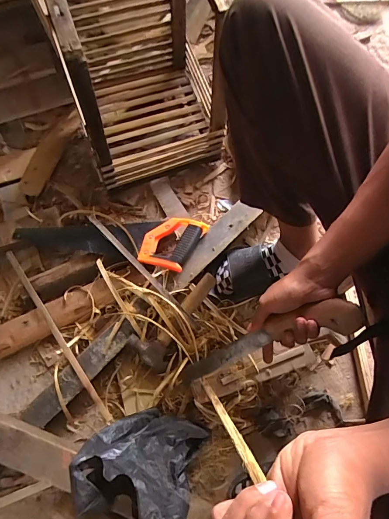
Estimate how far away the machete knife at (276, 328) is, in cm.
51.4
